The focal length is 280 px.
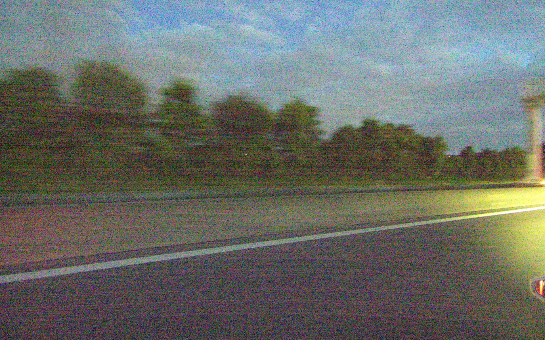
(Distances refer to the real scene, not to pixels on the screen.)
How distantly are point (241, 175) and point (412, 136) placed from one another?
3266 centimetres

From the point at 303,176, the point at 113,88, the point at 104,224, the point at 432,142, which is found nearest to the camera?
the point at 104,224

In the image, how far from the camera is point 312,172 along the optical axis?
3770 centimetres

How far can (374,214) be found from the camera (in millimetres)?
8079

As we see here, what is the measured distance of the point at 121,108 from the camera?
2364 centimetres

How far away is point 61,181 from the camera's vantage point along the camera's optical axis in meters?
23.5

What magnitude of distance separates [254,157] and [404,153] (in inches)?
1226

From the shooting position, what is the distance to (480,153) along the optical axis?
6357 centimetres

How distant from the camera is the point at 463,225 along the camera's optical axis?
764 cm

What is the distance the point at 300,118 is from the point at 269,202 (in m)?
28.4

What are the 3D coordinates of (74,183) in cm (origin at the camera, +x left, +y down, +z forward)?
(1701, 95, 2381)

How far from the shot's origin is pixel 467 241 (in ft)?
19.8

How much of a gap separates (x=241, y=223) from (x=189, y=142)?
88.4 ft

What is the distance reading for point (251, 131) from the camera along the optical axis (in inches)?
1267

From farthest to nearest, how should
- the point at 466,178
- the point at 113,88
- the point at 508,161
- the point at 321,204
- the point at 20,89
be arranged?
the point at 508,161, the point at 466,178, the point at 20,89, the point at 321,204, the point at 113,88

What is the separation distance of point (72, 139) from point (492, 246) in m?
30.1

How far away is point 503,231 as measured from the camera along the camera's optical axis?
277 inches

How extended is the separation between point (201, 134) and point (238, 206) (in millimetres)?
27058

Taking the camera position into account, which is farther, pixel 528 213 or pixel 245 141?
pixel 245 141

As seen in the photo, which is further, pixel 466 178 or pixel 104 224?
pixel 466 178

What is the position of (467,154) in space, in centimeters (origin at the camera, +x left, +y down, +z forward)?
(-3996, -354, 5806)

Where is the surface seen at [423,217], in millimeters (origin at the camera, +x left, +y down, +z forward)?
(-4770, 1393, 8923)

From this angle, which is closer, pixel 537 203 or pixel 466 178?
pixel 537 203
